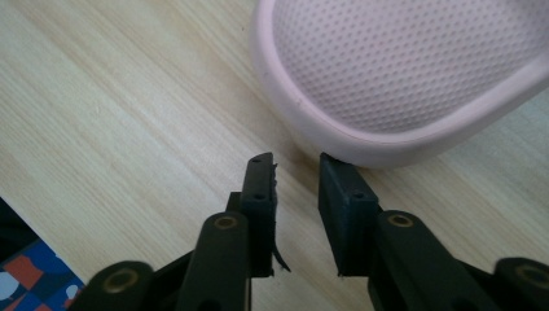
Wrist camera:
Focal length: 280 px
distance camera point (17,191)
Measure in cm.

14.9

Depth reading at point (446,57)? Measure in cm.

6.6

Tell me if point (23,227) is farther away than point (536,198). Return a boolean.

True

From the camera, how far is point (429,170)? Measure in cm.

11.6

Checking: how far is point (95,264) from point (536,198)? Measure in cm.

20.0

